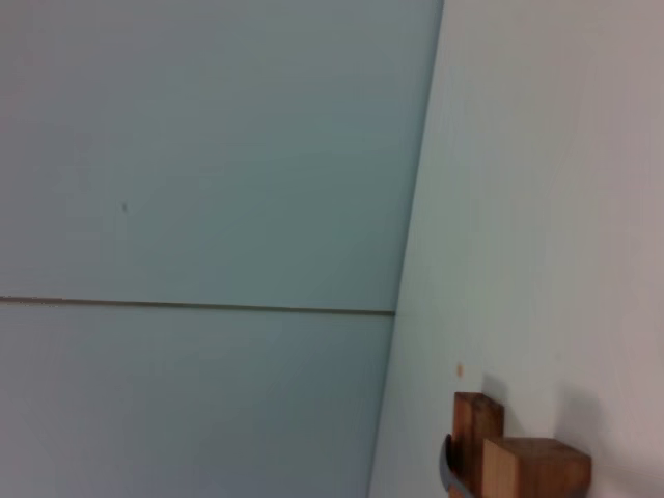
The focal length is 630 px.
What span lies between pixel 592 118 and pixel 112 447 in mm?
428

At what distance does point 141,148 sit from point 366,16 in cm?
19.6

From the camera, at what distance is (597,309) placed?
23.6 cm

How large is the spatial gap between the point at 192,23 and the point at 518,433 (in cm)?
35.4

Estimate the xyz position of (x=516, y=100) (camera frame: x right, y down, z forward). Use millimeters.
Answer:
(90, -77, 323)

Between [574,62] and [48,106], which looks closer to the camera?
[574,62]

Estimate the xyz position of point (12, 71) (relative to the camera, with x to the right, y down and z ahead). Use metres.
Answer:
(-0.229, -0.126, 0.446)

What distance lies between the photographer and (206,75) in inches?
18.33

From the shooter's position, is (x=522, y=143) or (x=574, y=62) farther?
(x=522, y=143)

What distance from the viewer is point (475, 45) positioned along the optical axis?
1.283 feet

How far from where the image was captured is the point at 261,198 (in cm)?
48.7

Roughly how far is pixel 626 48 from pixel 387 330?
13.03 inches

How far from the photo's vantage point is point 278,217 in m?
0.49

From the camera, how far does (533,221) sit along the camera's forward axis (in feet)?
0.96

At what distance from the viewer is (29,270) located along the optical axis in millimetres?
469

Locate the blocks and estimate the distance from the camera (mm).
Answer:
(534,468), 221 mm

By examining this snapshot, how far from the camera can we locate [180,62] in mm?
461

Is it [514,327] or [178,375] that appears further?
[178,375]
